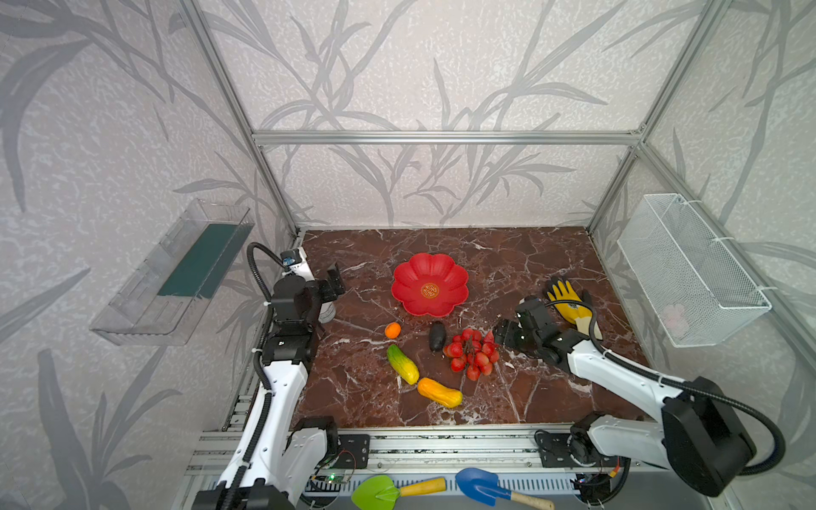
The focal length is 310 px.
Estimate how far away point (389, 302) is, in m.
1.029
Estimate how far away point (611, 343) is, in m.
0.940
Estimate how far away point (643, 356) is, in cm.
92.2
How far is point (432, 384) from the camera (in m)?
0.824
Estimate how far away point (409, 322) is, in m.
0.980
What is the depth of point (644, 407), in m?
0.486
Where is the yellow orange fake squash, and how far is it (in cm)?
(450, 397), 80.0 cm
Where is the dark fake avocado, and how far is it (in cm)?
(437, 330), 92.6 cm
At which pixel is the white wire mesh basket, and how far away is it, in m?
(700, 287), 0.642 m
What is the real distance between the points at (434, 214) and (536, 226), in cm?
41.7
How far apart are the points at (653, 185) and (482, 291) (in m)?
0.617
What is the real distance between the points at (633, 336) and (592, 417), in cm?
40.8
